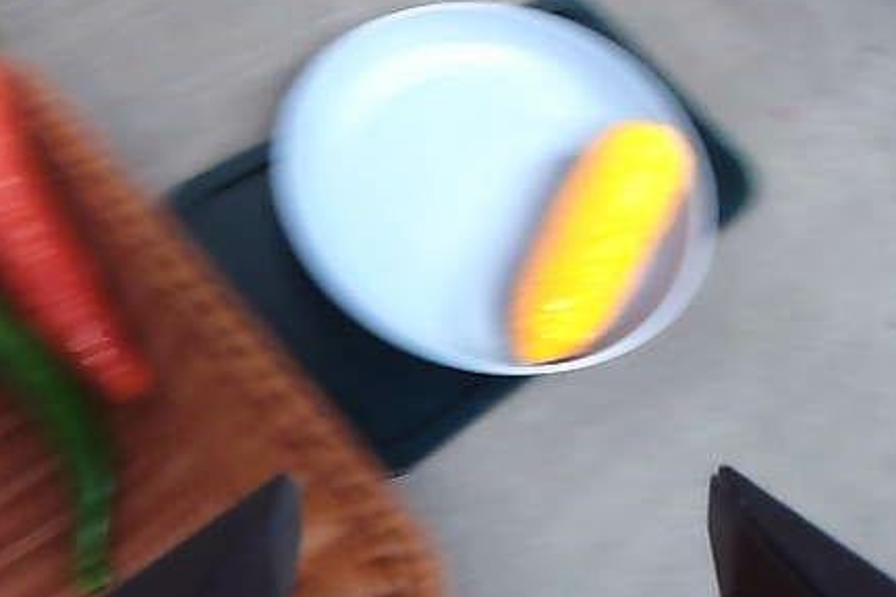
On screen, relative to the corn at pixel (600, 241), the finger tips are lower.
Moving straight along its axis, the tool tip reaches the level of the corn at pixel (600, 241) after 29 cm.
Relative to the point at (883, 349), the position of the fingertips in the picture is lower.
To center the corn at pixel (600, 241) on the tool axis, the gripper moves 4 cm right and 6 cm down.
